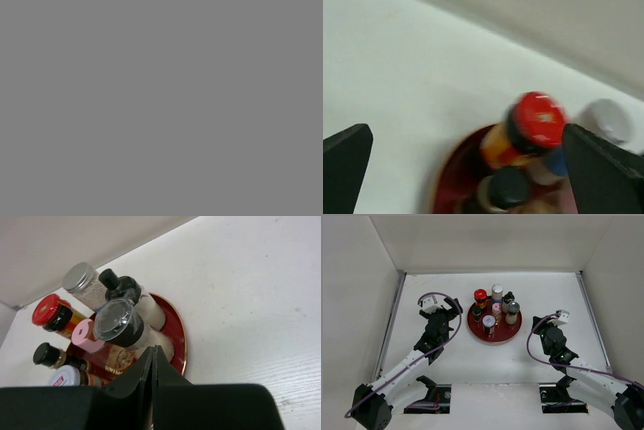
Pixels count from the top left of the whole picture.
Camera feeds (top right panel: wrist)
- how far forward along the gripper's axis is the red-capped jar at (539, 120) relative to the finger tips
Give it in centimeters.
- Roughly 11.4 centimeters
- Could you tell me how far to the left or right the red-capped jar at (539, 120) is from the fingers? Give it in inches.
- 2.8 inches right
